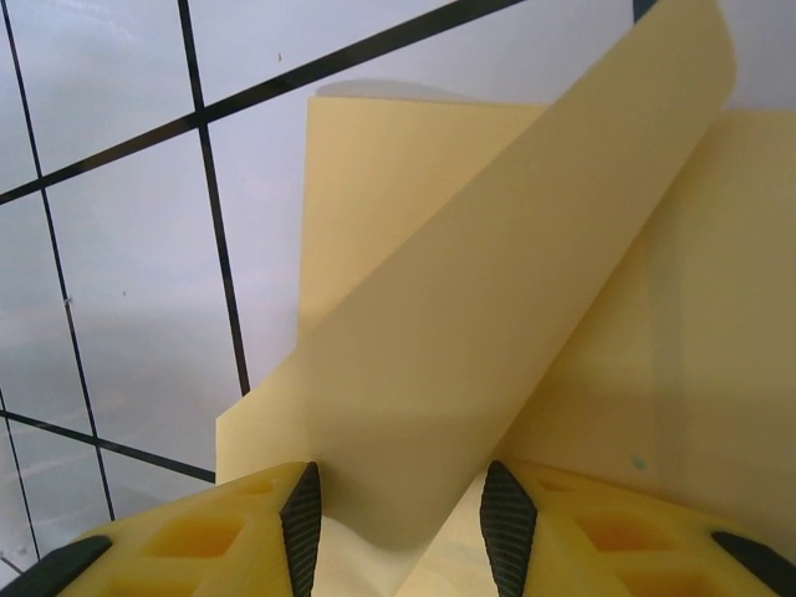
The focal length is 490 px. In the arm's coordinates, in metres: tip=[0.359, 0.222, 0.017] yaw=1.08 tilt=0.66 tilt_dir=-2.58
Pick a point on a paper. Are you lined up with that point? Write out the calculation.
Paper: at (498, 336)
Going straight down, the gripper lands at: (408, 485)
Error right in the image ≈ 0.018 m
Error up in the image ≈ 0.031 m
Image right, in the arm's axes = (cos(yaw), sin(yaw)) = (cos(1.08), sin(1.08)) = (0.471, 0.882)
Image up, in the arm's axes = (-sin(yaw), cos(yaw)) = (-0.882, 0.471)
Move = error right × image right + error up × image up = 0.018 × (0.471, 0.882) + 0.031 × (-0.882, 0.471) = (-0.019, 0.030) m
New position = tip + move = (0.359, 0.222) + (-0.019, 0.030) = (0.340, 0.252) m
Distance to move = √((-0.019)² + 0.030²) = 0.036 m
Lined up (within 0.02 m)? 0.036 ≥ 0.02, so no
